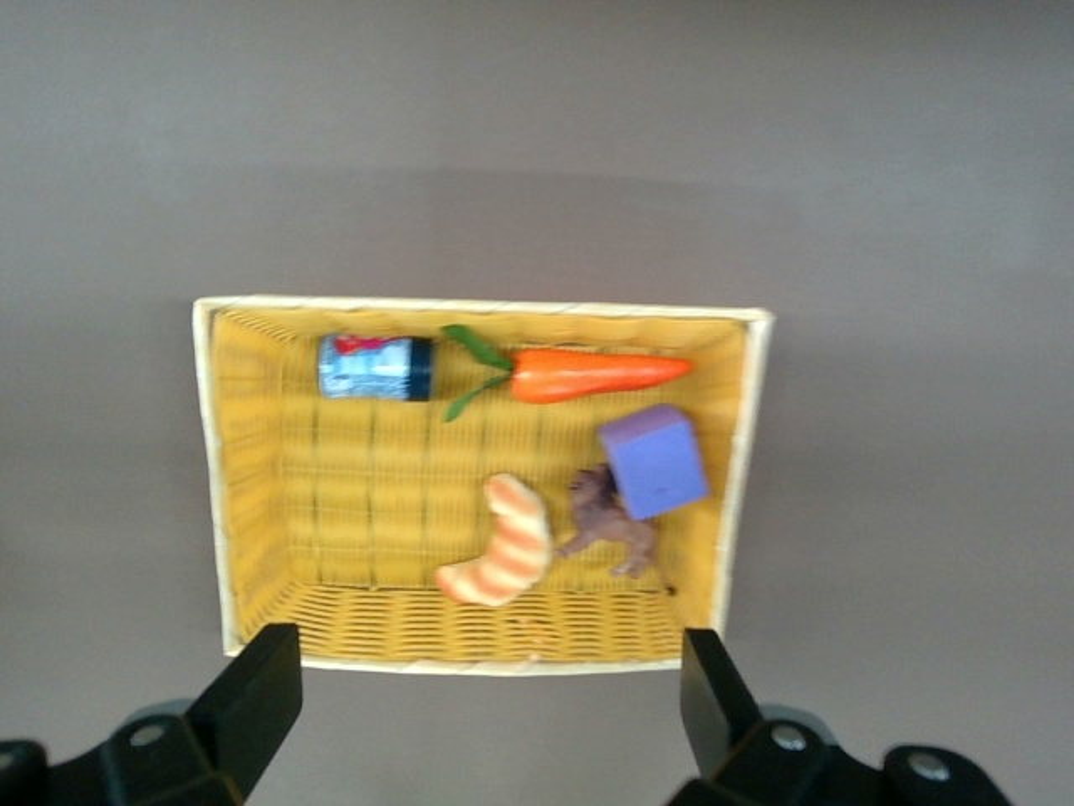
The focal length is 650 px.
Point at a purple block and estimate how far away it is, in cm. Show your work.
Pixel: (650, 445)
Edge pixels: (639, 413), (673, 508)
Apparent size = √((673 − 639)² + (508 − 413)²) = 101 px
Actual size ≈ 7.7 cm
Distance from the camera = focal length × actual size ÷ apparent size = 650 × 7.7 ÷ 101 = 49.6 cm
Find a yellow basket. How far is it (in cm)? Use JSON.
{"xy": [344, 499], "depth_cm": 53.4}
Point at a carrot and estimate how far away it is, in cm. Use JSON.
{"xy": [542, 373], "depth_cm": 48.0}
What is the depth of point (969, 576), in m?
0.590
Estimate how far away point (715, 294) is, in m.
0.514
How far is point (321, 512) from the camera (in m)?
0.536
